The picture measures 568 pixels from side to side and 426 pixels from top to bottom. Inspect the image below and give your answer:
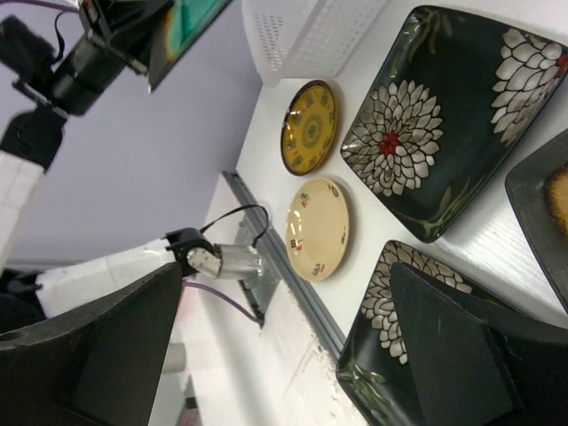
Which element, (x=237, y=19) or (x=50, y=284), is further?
(x=237, y=19)

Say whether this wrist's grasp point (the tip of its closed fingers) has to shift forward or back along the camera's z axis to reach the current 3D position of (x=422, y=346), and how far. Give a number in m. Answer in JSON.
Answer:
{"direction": "back", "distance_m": 0.035}

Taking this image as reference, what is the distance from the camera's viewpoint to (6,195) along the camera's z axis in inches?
16.79

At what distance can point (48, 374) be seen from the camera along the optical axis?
66mm

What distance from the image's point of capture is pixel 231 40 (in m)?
0.703

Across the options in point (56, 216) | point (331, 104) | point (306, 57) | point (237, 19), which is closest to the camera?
point (306, 57)

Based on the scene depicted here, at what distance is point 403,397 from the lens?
1.153 ft

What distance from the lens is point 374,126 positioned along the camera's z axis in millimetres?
420

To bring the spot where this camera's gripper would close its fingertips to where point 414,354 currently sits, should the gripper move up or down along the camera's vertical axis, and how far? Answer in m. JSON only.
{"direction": "down", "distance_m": 0.025}

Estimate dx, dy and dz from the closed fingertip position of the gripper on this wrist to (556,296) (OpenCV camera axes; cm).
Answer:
(20.3, 3.8, 11.0)

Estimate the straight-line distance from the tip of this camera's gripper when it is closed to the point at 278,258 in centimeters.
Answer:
45.9

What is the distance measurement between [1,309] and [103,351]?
0.490m

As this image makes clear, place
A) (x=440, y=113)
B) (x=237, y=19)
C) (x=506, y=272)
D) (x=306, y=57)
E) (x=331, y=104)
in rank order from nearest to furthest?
(x=506, y=272) < (x=440, y=113) < (x=306, y=57) < (x=331, y=104) < (x=237, y=19)

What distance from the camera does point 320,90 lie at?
1.754 ft

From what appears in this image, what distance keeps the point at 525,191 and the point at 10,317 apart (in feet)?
1.953

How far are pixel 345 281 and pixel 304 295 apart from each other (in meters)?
0.097

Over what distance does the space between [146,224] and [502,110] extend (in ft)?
2.595

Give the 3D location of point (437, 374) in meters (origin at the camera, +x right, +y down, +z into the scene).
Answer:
(0.044, 0.047, 0.103)

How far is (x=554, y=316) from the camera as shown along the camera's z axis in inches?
10.19

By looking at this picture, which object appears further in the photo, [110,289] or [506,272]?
[110,289]

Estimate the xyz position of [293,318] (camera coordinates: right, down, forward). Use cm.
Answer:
(0.8, 16.0, 54.4)

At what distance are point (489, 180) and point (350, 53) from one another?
0.927ft

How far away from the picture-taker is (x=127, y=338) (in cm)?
9.8

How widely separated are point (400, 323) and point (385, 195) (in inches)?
10.54

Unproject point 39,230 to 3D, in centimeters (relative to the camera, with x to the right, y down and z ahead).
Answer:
(-55.0, 3.3, 76.3)

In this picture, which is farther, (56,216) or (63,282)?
(56,216)

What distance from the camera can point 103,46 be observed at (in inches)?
15.71
